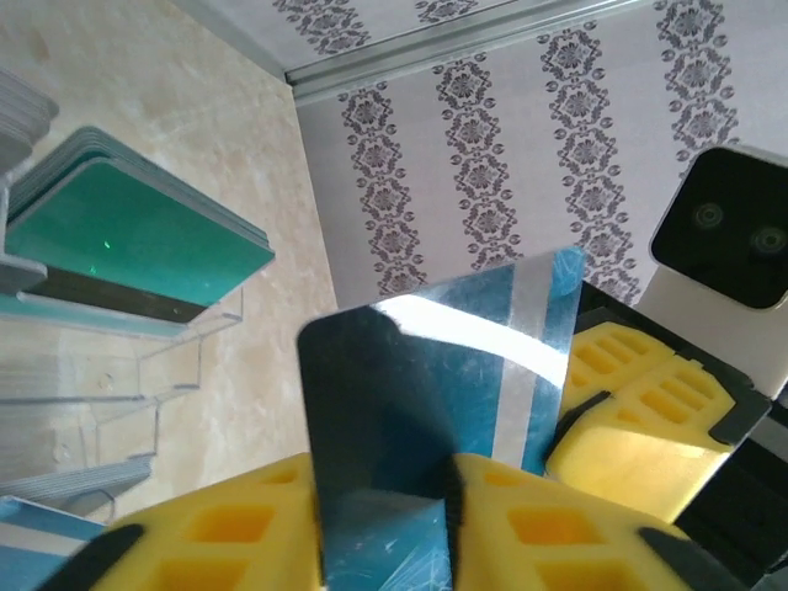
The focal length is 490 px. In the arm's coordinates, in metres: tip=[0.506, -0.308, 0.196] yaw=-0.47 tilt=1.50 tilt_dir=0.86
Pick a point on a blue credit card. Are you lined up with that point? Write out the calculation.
Blue credit card: at (418, 381)
Spot straight below the gripper: left of the picture
Offset right in the picture ≈ -0.027 m (measured in the arm's xy plane; from this camera angle, the point appears right of the landing spot)
Offset up in the picture ≈ 0.000 m
Picture right, in the arm's axes = (cos(yaw), sin(yaw)) = (cos(-0.47), sin(-0.47)) = (0.892, -0.453)
Picture up, in the arm's axes = (-sin(yaw), cos(yaw)) = (0.453, 0.892)
Move = offset right * picture right + offset up * picture up = -0.027 * (0.892, -0.453) + 0.000 * (0.453, 0.892) = (-0.024, 0.012) m
Target = tip + move = (0.506, -0.308) + (-0.024, 0.012) = (0.482, -0.296) m
Distance to move = sqrt((-0.024)^2 + 0.012^2) = 0.027 m
Lined up (within 0.02 m)? 0.027 >= 0.02, so no
